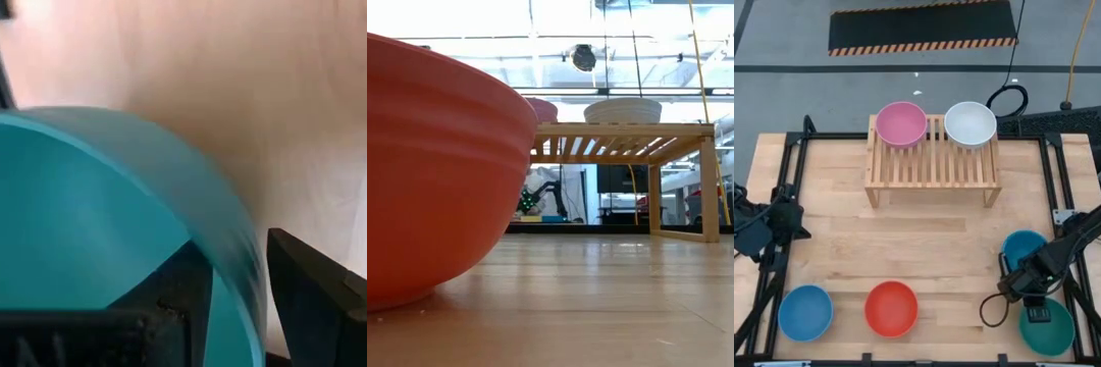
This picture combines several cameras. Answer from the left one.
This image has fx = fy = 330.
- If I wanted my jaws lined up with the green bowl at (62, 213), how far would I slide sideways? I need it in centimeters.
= 8.7 left
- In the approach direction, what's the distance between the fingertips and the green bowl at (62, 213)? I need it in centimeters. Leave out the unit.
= 6.3
